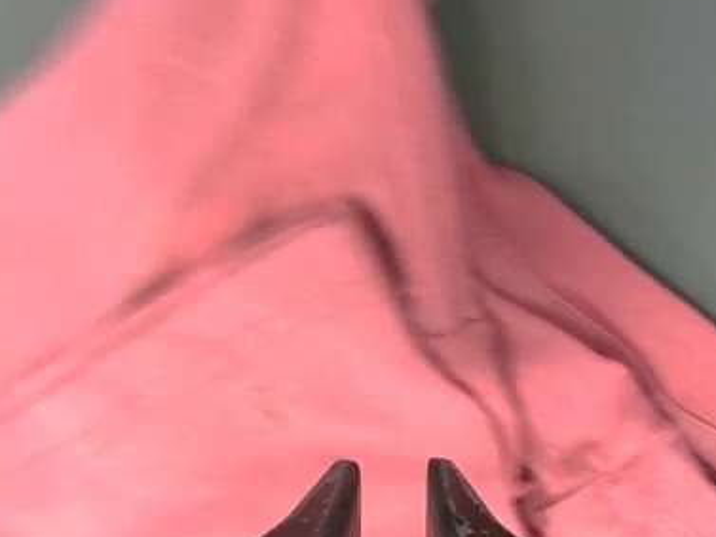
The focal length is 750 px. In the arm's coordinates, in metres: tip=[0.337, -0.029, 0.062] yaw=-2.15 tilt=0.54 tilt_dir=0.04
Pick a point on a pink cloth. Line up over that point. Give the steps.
Pink cloth: at (226, 259)
Spot straight below the gripper: (445, 391)
Offset right in the image ≈ -0.056 m
Offset up in the image ≈ 0.028 m
Image right, in the arm's axes = (cos(yaw), sin(yaw)) = (cos(-2.15), sin(-2.15)) = (-0.547, -0.837)
Image up, in the arm's axes = (-sin(yaw), cos(yaw)) = (0.837, -0.547)
Move = offset right · image right + offset up · image up = -0.056 · (-0.547, -0.837) + 0.028 · (0.837, -0.547) = (0.054, 0.032) m
Target = tip + move = (0.337, -0.029) + (0.054, 0.032) = (0.391, 0.003) m
Length of the move = √(0.054² + 0.032²) = 0.063 m
Lined up to begin with (within 0.02 m)? 0.063 ≥ 0.02, so no
